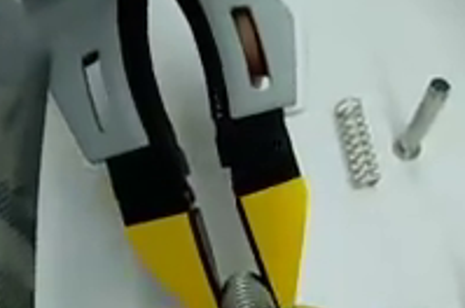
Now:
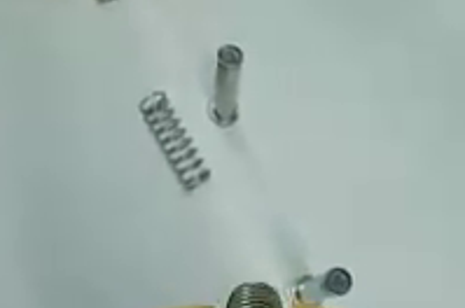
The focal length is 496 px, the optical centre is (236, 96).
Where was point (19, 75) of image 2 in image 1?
hidden
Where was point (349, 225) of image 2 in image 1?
out of view
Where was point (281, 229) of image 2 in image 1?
out of view
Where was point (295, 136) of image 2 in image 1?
out of view
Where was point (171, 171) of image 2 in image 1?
out of view
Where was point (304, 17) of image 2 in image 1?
out of view
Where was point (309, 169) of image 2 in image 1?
out of view
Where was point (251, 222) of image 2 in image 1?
out of view
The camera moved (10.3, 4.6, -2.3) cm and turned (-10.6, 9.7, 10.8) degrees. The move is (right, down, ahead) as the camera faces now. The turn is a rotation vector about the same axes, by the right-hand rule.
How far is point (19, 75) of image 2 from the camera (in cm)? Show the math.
In image 1: hidden, so can't triangulate
Estimated depth: about 26.6 cm
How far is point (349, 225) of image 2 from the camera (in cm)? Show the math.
In image 1: out of view, so can't triangulate
Estimated depth: about 24.1 cm
